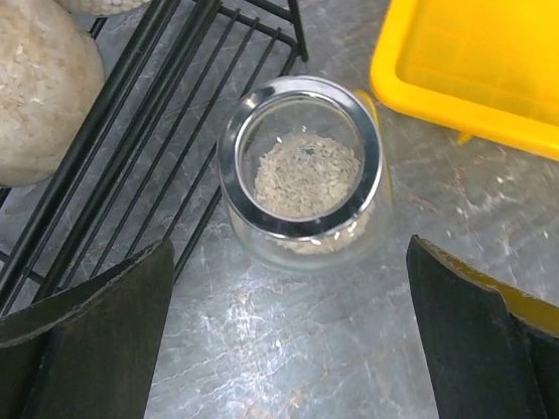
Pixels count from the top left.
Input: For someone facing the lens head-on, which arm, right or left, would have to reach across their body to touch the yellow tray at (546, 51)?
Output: Right.
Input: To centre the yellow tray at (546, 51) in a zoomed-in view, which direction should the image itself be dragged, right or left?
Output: Left.
